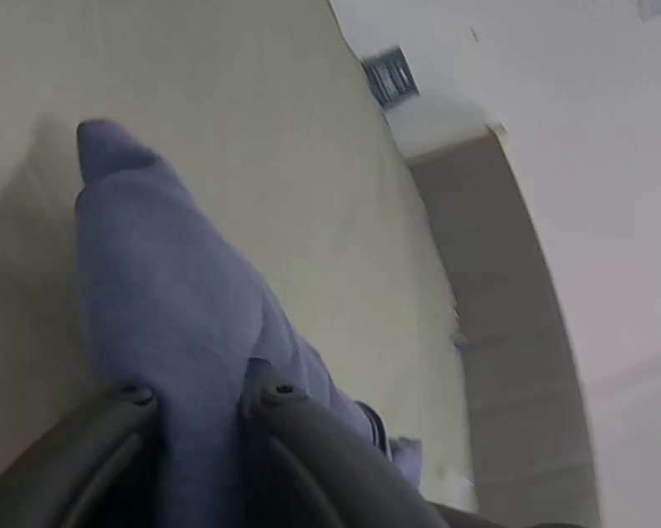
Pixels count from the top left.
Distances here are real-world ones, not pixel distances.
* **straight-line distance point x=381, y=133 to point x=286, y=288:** 78.4 cm.
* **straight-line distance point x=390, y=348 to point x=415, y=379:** 14.4 cm.
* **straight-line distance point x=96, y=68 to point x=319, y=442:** 19.2 cm.
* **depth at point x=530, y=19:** 117.3 cm.
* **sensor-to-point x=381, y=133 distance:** 105.4 cm.
